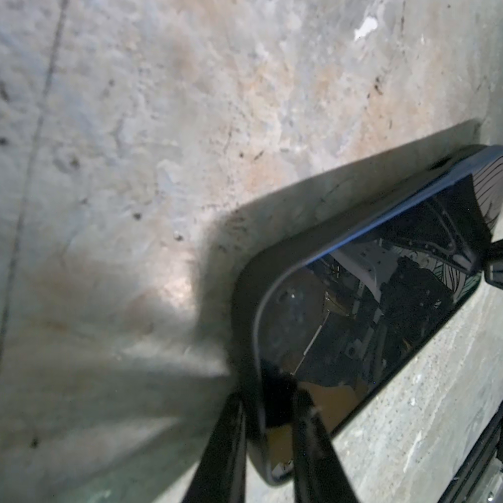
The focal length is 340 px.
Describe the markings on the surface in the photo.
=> The surface is a mottled grey with small dark specks, faint brownish stains and a thin dark line along the left side.
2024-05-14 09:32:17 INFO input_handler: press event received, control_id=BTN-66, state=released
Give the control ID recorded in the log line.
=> The control ID is BTN-66.
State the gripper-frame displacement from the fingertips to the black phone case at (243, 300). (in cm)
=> To get to the black phone case at (243, 300): 0.5 cm to the left, 3.3 cm up and 0.3 cm forward.
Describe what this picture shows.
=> A dark, glossy, phone-like object with rounded corners rests on a stained grey surface, with the dark fingers of a gripper at the bottom edge.
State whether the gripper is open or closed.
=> The gripper looks open, with a gap between its two dark fingers at the bottom edge.
